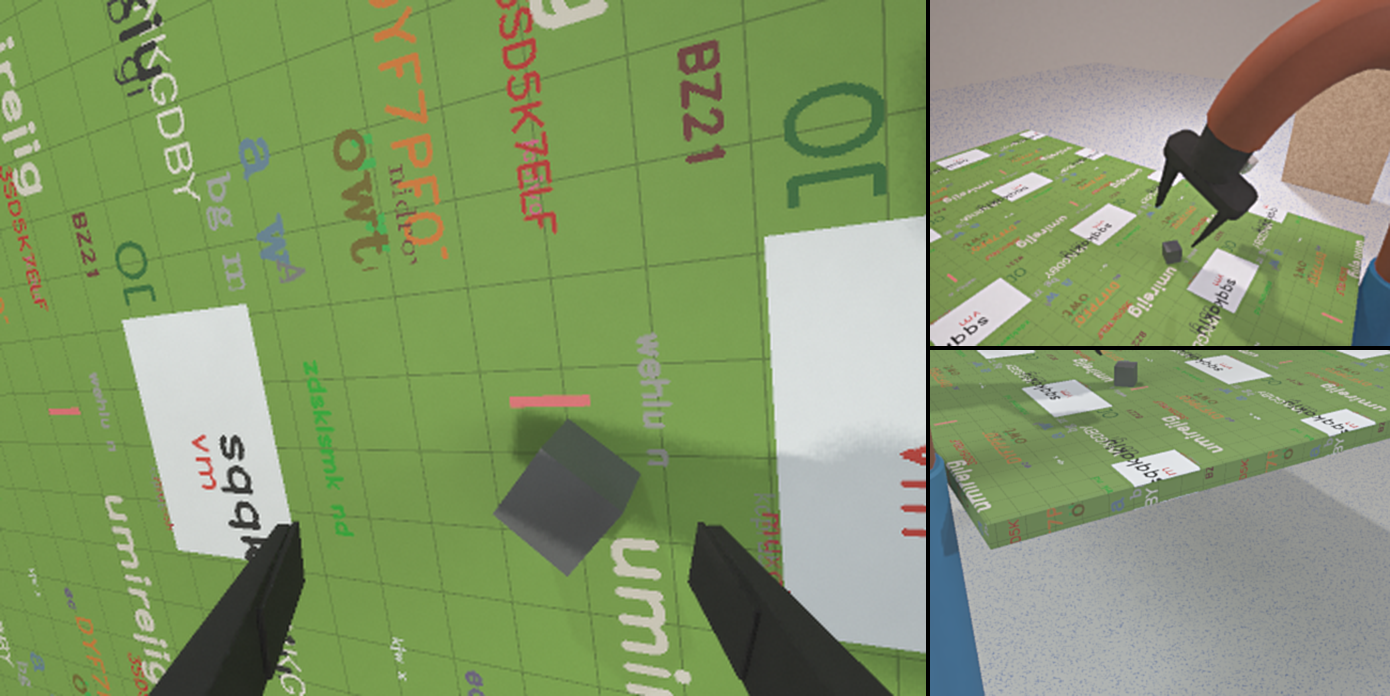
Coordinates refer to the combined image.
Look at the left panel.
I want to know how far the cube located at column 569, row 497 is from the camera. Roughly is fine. Roughly 17cm.
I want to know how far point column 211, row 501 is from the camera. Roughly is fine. Roughly 27cm.
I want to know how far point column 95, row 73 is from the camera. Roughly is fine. Roughly 25cm.
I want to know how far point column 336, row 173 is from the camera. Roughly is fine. Roughly 21cm.
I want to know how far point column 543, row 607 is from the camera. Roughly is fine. Roughly 21cm.
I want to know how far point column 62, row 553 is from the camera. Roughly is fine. Roughly 34cm.
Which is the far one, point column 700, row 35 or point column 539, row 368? It's point column 539, row 368.
